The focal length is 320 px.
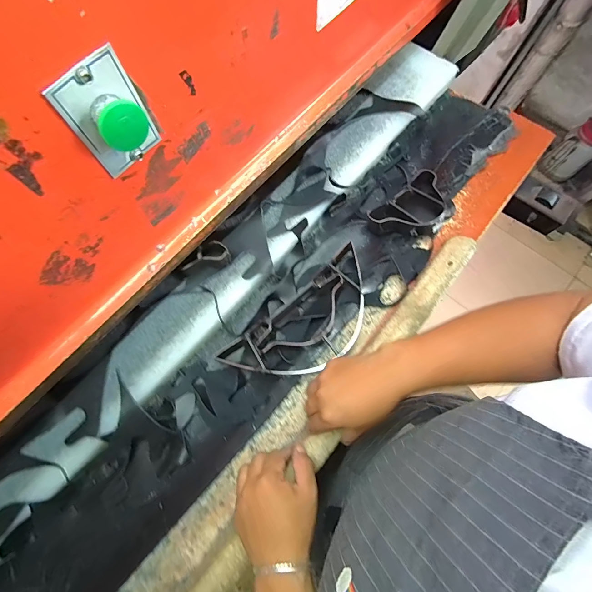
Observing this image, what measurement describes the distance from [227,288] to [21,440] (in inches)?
12.95

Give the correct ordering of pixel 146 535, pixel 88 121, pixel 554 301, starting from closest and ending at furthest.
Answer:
pixel 88 121, pixel 554 301, pixel 146 535

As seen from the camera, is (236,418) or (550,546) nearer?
(550,546)

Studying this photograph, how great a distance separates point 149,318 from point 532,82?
2.015m

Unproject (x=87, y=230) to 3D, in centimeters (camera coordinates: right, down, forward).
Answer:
(-21.0, -6.6, 31.8)

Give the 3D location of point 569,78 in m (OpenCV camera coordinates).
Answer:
(1.368, -1.088, 1.580)

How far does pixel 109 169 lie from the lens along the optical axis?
0.958 feet

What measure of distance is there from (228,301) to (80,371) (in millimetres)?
217

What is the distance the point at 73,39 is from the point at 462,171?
0.554 meters

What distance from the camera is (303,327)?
47.0 centimetres

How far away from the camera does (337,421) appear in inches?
12.85

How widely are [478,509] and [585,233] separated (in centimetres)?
205.5

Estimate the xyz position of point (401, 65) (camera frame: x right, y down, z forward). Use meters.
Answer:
(0.200, -0.437, 0.599)

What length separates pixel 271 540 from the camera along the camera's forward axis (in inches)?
12.20

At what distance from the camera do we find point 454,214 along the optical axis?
1.725ft

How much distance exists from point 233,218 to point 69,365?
11.80 inches

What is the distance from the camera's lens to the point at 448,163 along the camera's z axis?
55.7 cm

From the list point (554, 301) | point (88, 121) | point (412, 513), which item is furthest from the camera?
point (554, 301)

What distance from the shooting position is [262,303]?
1.625 feet

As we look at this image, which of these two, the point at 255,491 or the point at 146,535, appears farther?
the point at 146,535

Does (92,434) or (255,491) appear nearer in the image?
(255,491)

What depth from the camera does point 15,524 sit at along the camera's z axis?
1.242 feet

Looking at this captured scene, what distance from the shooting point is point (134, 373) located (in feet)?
1.436
